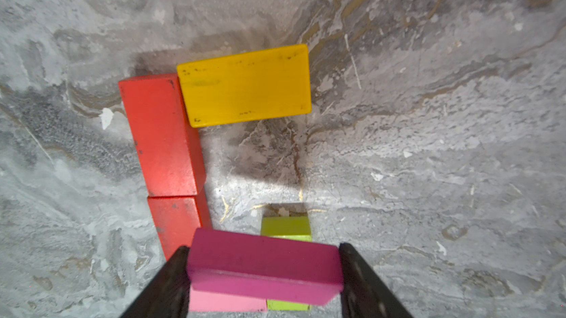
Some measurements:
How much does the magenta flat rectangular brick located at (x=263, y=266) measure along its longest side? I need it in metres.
0.058
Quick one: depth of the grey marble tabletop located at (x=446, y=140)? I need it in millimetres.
122
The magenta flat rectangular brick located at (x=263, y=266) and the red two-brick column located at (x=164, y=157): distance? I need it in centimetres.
7.0
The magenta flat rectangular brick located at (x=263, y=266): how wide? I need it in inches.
0.9
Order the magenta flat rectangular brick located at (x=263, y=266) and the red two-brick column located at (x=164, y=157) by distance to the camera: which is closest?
magenta flat rectangular brick
